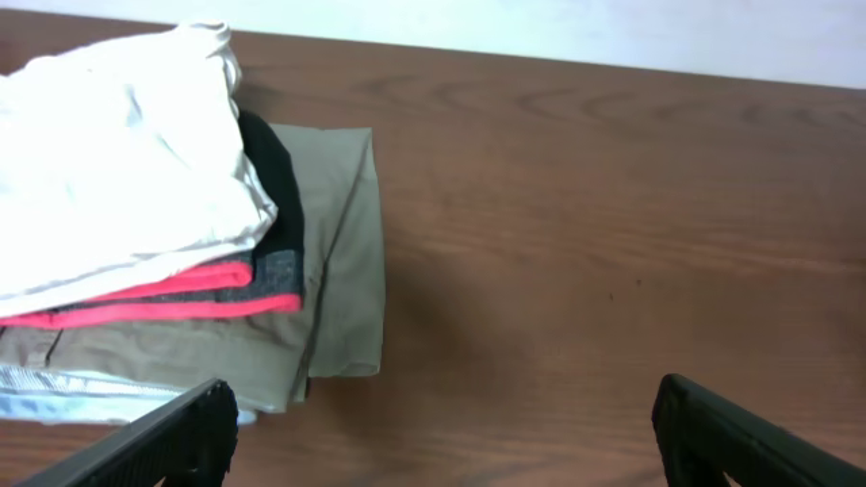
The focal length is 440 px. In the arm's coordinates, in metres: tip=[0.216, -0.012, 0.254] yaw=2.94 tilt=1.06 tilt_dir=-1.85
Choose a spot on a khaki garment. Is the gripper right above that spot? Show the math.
Khaki garment: at (265, 351)
Going straight down, the gripper lands: below the image
Gap right in the image ~ -0.093 m
Gap up in the image ~ 0.087 m
Image right, in the arm's axes = (cos(yaw), sin(yaw)) = (cos(2.94), sin(2.94)) = (-0.980, 0.200)
Image up, in the arm's axes = (-sin(yaw), cos(yaw)) = (-0.200, -0.980)
Move = gap right * image right + gap up * image up = -0.093 * (-0.980, 0.200) + 0.087 * (-0.200, -0.980) = (0.074, -0.104) m
New position = tip + move = (0.216, -0.012) + (0.074, -0.104) = (0.290, -0.116) m
Length of the move = sqrt(0.074**2 + (-0.104)**2) = 0.128 m
Lined up (within 0.02 m)? 0.128 >= 0.02, so no
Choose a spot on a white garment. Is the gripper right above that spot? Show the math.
White garment: at (133, 198)
Going straight down, the gripper lands: below the image
Gap right in the image ~ -0.176 m
Gap up in the image ~ 0.154 m
Image right, in the arm's axes = (cos(yaw), sin(yaw)) = (cos(2.94), sin(2.94)) = (-0.980, 0.200)
Image up, in the arm's axes = (-sin(yaw), cos(yaw)) = (-0.200, -0.980)
Move = gap right * image right + gap up * image up = -0.176 * (-0.980, 0.200) + 0.154 * (-0.200, -0.980) = (0.142, -0.186) m
New position = tip + move = (0.216, -0.012) + (0.142, -0.186) = (0.358, -0.198) m
Length of the move = sqrt(0.142**2 + (-0.186)**2) = 0.234 m
Lined up (within 0.02 m)? 0.234 >= 0.02, so no
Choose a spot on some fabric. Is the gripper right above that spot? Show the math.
Fabric: at (272, 291)
Going straight down, the gripper lands: below the image
Gap right in the image ~ -0.095 m
Gap up in the image ~ 0.127 m
Image right, in the arm's axes = (cos(yaw), sin(yaw)) = (cos(2.94), sin(2.94)) = (-0.980, 0.200)
Image up, in the arm's axes = (-sin(yaw), cos(yaw)) = (-0.200, -0.980)
Move = gap right * image right + gap up * image up = -0.095 * (-0.980, 0.200) + 0.127 * (-0.200, -0.980) = (0.068, -0.143) m
New position = tip + move = (0.216, -0.012) + (0.068, -0.143) = (0.284, -0.155) m
Length of the move = sqrt(0.068**2 + (-0.143)**2) = 0.158 m
Lined up (within 0.02 m)? 0.158 >= 0.02, so no
